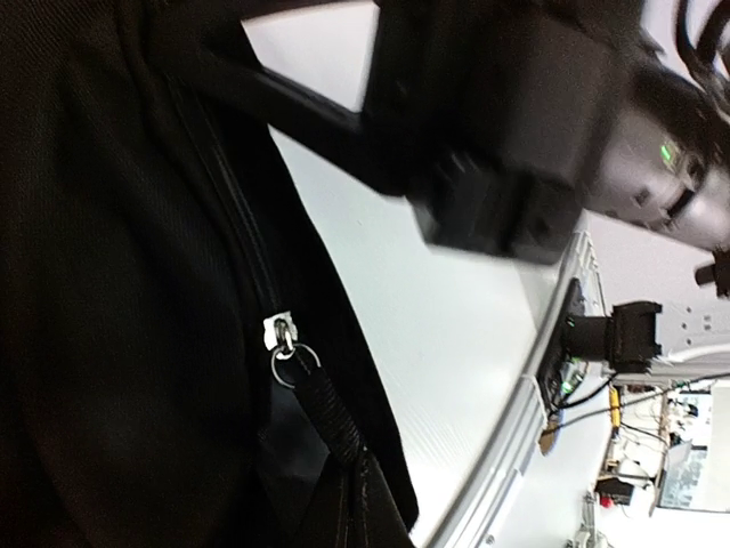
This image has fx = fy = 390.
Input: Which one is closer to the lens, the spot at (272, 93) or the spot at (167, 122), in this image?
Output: the spot at (272, 93)
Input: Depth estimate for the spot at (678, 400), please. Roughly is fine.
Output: roughly 207 centimetres
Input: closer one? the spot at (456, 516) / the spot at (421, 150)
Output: the spot at (421, 150)
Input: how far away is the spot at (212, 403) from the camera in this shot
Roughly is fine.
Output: roughly 14 centimetres
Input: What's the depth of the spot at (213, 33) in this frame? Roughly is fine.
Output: roughly 8 centimetres
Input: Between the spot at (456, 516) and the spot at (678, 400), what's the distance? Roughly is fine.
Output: roughly 300 centimetres
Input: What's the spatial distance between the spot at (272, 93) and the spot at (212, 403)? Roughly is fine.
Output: roughly 11 centimetres
